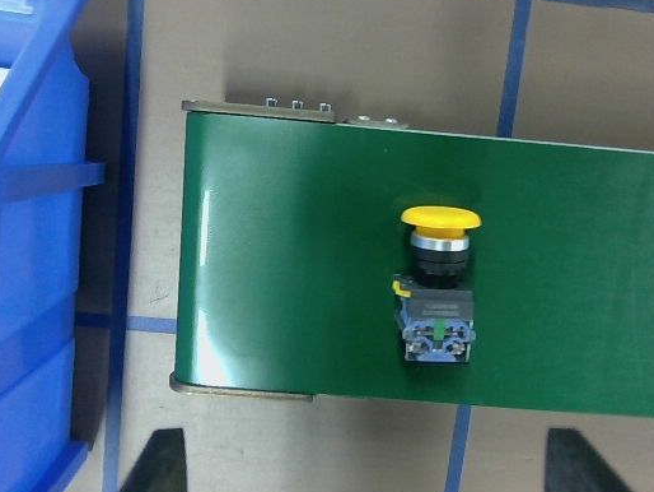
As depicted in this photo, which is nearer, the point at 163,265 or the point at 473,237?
the point at 473,237

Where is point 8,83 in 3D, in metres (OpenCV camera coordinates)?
(-0.141, -0.072, 0.259)

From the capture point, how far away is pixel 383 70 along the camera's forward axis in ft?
1.227

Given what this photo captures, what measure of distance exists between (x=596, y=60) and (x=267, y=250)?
0.245m

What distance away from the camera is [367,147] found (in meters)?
0.315

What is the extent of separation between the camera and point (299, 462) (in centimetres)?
42.0

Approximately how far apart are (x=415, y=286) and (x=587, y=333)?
0.106m

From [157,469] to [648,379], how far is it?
31.1cm

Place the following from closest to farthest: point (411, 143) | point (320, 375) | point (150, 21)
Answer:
point (411, 143) < point (320, 375) < point (150, 21)

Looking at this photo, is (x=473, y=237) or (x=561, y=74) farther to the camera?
(x=561, y=74)

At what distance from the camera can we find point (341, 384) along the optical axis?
0.337 m

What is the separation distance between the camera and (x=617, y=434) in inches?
16.67

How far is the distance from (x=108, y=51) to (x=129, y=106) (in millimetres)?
36

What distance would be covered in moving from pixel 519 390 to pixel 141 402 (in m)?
0.248

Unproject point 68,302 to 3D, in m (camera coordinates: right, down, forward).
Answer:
(-0.163, 0.036, 0.373)

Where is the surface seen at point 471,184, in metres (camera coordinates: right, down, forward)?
(0.079, -0.034, 0.321)

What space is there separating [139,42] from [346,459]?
312 millimetres

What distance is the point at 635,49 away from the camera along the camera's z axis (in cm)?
37.6

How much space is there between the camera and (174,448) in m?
0.135

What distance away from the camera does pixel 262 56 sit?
37.0cm

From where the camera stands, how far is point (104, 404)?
1.337ft

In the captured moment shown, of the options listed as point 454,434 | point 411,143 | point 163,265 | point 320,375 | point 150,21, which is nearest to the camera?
point 411,143

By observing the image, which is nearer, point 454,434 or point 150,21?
point 150,21
